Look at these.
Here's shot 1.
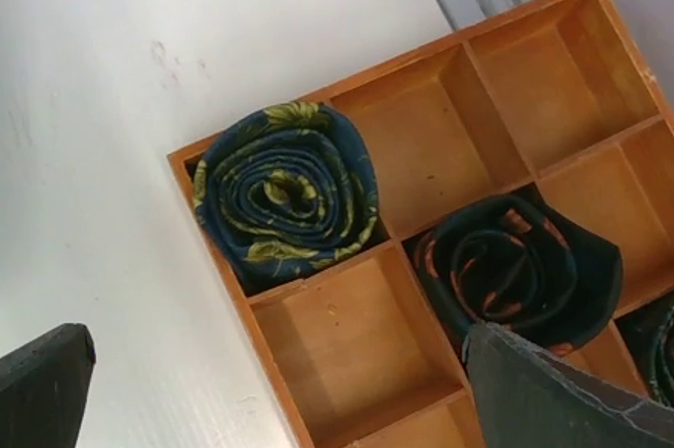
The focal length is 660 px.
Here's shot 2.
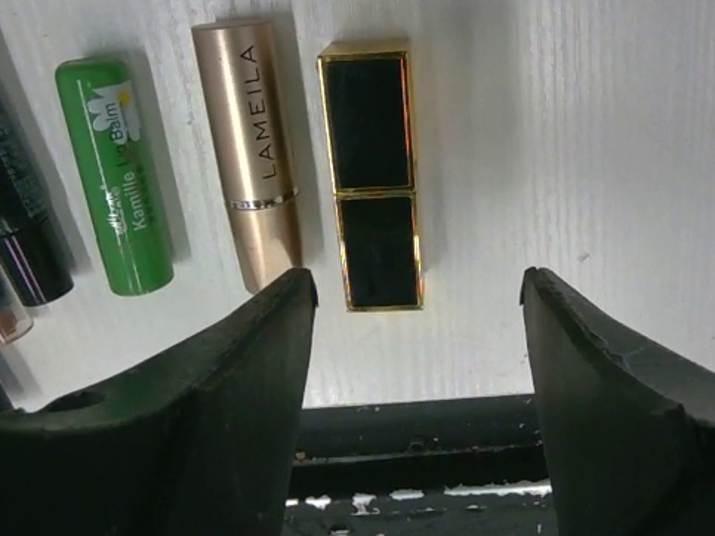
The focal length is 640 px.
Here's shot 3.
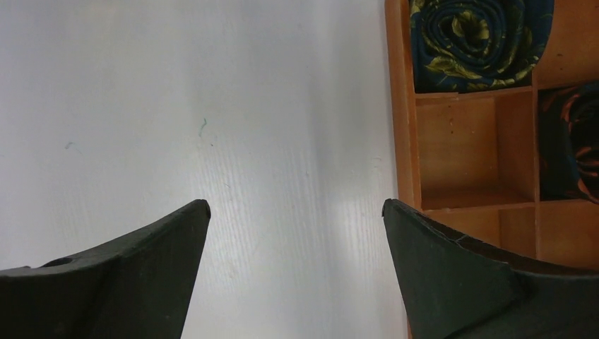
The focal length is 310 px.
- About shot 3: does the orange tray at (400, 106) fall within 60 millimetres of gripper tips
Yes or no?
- No
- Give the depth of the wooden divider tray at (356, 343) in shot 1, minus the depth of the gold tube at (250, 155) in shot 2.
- 204 millimetres
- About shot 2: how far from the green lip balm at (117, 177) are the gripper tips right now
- 91 millimetres
